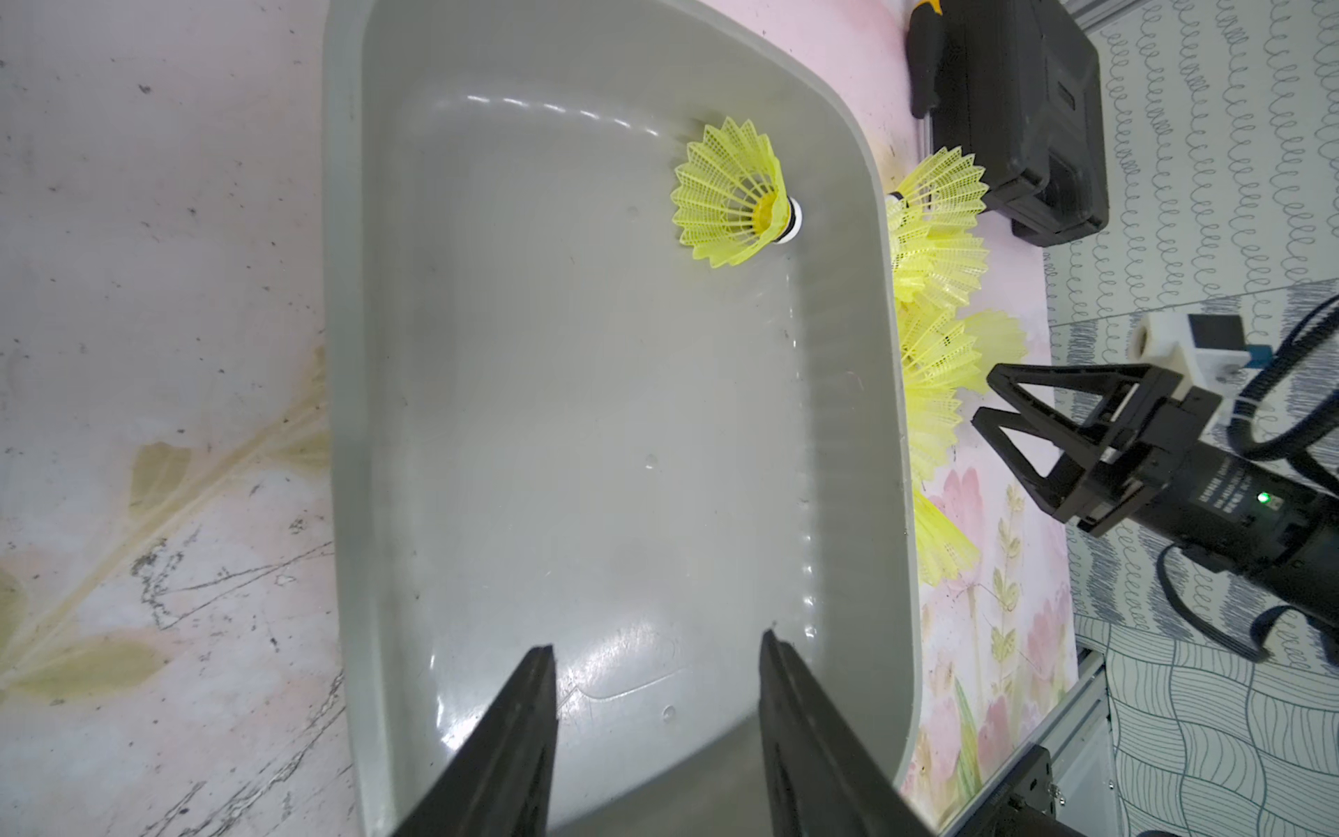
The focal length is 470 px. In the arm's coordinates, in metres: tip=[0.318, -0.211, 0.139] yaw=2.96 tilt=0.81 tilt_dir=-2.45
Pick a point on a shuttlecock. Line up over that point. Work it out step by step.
Shuttlecock: at (736, 213)
Spot straight below the gripper: (499, 569)
Offset right in the image ~ 0.109 m
Offset up in the image ~ 0.162 m
Image right, in the arm's axes = (cos(yaw), sin(yaw)) = (cos(2.96), sin(2.96)) = (-0.984, 0.181)
Image up, in the arm's axes = (-sin(yaw), cos(yaw)) = (-0.181, -0.984)
Move = offset right * image right + offset up * image up = 0.109 * (-0.984, 0.181) + 0.162 * (-0.181, -0.984) = (-0.137, -0.140) m
Target = tip + move = (0.318, -0.211) + (-0.137, -0.140) = (0.181, -0.351) m
Distance to move = sqrt((-0.137)**2 + (-0.140)**2) = 0.196 m
Lined up before the move (within 0.02 m)? 0.196 >= 0.02, so no
